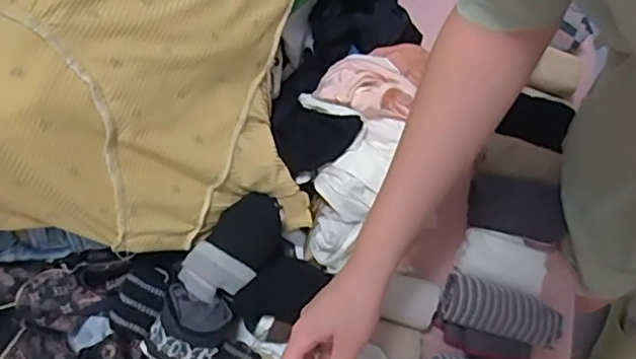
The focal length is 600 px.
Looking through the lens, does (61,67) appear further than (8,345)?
No

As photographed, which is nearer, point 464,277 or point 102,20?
point 102,20

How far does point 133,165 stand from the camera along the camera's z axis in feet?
1.76

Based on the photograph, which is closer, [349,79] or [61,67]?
[61,67]

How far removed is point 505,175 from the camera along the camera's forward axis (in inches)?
27.65

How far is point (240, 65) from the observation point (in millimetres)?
573

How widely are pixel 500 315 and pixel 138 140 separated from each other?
413mm

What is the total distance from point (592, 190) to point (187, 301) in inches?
16.06

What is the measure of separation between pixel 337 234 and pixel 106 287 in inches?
9.55

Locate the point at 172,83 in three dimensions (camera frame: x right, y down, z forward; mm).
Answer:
(-129, -85, 532)

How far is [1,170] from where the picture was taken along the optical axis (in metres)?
0.48

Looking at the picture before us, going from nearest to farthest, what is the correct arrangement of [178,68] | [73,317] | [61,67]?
[61,67], [178,68], [73,317]

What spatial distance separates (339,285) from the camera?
0.47 metres

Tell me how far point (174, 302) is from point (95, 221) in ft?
0.34

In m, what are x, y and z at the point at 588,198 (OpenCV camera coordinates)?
(0.275, 0.019, 0.610)

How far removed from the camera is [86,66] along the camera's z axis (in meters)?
0.48

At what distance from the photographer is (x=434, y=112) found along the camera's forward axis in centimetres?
43.9

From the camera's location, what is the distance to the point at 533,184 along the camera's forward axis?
0.70 meters

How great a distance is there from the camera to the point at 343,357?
465 millimetres

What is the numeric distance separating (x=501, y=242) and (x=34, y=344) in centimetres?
50.9

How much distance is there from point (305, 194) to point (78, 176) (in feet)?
0.75

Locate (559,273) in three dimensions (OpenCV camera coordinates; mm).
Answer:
(285, 110, 710)

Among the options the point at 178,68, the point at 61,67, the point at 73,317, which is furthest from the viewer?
the point at 73,317
